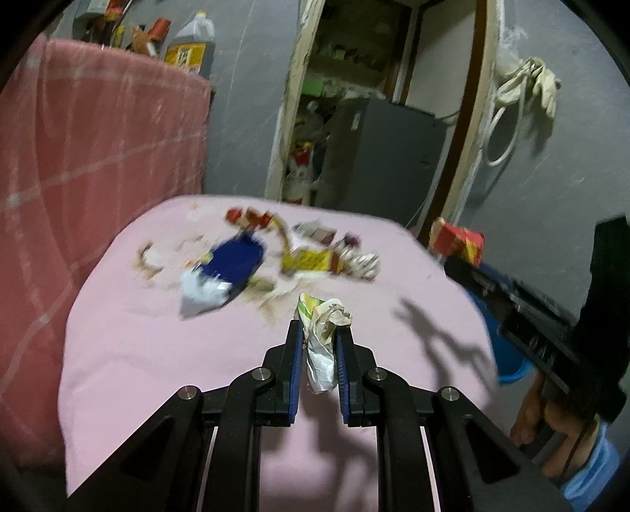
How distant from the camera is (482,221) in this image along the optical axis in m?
0.831

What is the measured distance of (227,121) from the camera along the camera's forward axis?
59.3cm

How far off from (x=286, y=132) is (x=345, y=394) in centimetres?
75.0

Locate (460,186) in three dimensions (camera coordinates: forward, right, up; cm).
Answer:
(82.3, 58.7, 32.3)

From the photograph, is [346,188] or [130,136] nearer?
[130,136]

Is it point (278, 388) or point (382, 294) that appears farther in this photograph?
point (382, 294)

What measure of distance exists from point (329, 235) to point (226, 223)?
143 mm

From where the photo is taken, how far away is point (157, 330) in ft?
0.503

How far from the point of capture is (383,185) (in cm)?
116.7

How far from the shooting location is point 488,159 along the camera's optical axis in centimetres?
72.3

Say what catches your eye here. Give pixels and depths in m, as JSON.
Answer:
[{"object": "crumpled white-and-green wrapper", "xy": [323, 347], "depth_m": 0.109}, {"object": "pink cloth-covered table", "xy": [138, 335], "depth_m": 0.144}]

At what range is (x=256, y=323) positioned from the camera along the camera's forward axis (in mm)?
181

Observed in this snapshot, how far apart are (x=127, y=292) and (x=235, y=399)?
186 millimetres

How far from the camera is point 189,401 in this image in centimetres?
5.8

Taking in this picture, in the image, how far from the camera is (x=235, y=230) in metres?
0.310

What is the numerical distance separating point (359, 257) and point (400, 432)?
0.219 m

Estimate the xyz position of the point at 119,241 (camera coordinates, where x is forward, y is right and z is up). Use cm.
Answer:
(23.2, -25.3, 3.1)
